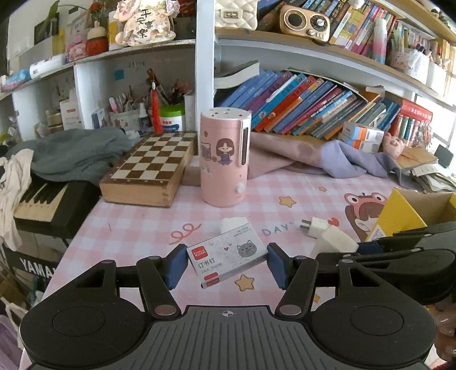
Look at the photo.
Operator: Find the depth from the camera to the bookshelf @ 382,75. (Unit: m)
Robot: 0.455 m
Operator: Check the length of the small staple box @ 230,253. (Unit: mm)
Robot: 49 mm
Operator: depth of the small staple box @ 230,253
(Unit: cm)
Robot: 14.0 cm
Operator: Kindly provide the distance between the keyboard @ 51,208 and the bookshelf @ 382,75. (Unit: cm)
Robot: 95.3 cm
